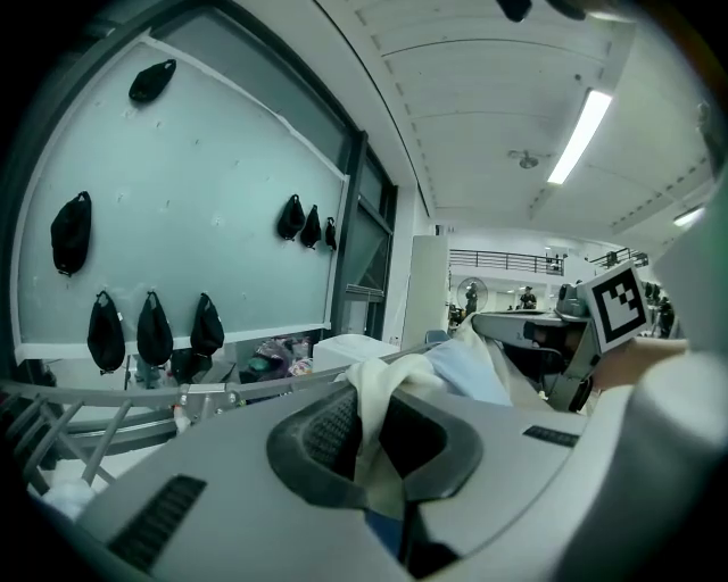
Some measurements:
As the crow flies, the surface at [446, 214] to the surface at [271, 246] is 3.19 metres.
Between the surface at [319, 302] and the surface at [230, 400], the one more in the foreground is the surface at [230, 400].
The surface at [446, 214] appears at a camera distance of 2.97 metres.
For the surface at [271, 246] versus the surface at [333, 331], the deeper object is the surface at [333, 331].
The surface at [355, 152] appears at a camera distance of 1.29 metres.
